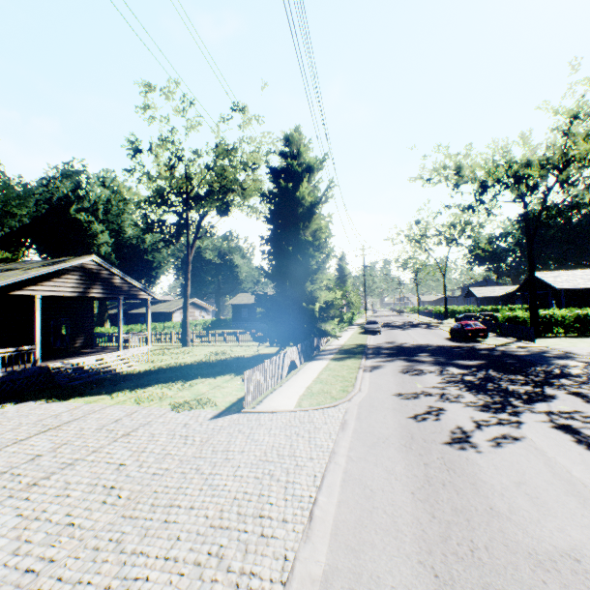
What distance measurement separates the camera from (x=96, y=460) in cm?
731

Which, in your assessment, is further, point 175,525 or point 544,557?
point 175,525

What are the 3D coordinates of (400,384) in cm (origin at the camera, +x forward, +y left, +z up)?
(1329, -454, -384)

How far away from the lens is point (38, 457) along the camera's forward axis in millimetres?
7565

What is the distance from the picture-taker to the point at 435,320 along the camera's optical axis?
190ft

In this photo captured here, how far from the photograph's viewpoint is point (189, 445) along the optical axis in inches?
314

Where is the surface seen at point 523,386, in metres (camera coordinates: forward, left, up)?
(12.25, -9.04, -3.61)

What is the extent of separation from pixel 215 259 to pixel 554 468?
6658 centimetres

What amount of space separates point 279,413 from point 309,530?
5314 millimetres

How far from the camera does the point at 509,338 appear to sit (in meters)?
27.3

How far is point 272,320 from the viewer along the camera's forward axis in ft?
76.5

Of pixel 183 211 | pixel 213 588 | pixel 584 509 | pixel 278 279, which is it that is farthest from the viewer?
pixel 183 211

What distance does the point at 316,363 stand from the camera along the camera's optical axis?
18431 mm

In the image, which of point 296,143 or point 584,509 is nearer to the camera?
point 584,509

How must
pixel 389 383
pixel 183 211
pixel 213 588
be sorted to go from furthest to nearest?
pixel 183 211
pixel 389 383
pixel 213 588

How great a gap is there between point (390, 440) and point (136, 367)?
53.4 feet

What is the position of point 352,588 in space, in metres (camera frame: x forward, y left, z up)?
(3.76, -0.70, -3.55)

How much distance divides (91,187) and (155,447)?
167 ft

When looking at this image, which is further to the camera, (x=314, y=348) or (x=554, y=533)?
(x=314, y=348)

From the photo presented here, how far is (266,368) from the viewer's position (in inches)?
496

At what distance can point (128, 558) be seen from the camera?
4320 mm

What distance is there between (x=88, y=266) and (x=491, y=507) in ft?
65.8

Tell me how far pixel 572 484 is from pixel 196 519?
674 centimetres
